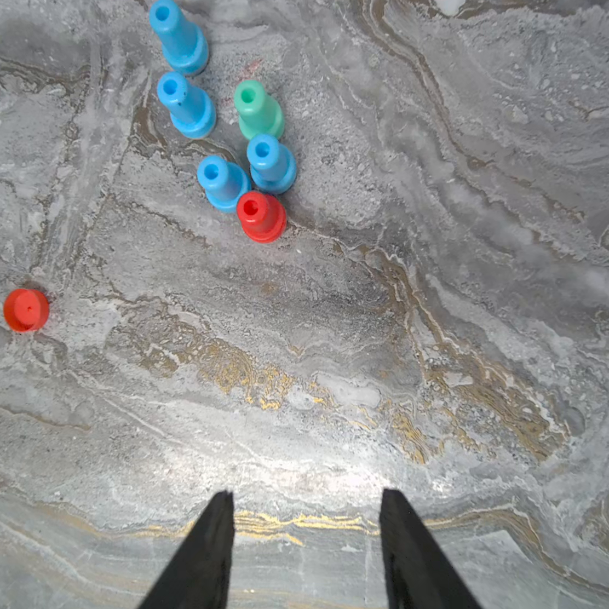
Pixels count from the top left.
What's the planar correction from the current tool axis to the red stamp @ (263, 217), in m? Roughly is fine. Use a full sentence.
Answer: The sideways and vertical offset from the gripper's axis to the red stamp @ (263, 217) is 0.03m left and 0.04m up.
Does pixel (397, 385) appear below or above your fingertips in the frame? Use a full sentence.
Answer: Pixel (397, 385) appears above the fingertips in the frame.
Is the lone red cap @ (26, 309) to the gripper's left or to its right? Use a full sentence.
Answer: Aligning the TCP with the lone red cap @ (26, 309) requires a shift to the left.
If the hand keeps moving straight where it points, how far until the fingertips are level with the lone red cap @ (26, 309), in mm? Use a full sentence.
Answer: The gripper's remaining advance to be level with the lone red cap @ (26, 309) is 149mm.
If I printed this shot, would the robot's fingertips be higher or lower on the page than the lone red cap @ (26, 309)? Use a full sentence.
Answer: The robot's fingertips are lower in the shot.
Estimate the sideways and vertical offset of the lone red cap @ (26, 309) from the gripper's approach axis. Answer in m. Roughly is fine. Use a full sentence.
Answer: Aligning the claw with the lone red cap @ (26, 309) in gripper coordinates takes 0.19m left and 0.02m down.
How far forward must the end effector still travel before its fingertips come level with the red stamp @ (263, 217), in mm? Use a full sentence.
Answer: The approach-axis offset between the TCP and the red stamp @ (263, 217) is 126mm.
